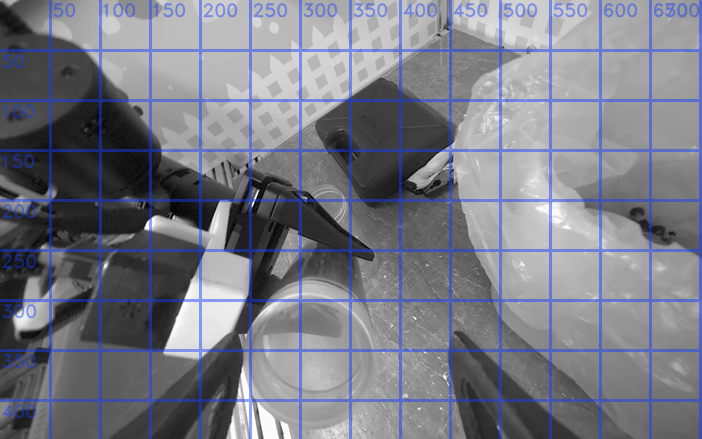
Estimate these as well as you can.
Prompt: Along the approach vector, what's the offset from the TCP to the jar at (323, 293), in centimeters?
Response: 1.3 cm

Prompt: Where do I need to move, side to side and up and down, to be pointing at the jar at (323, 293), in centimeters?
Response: Left by 1.0 cm, up by 1.6 cm

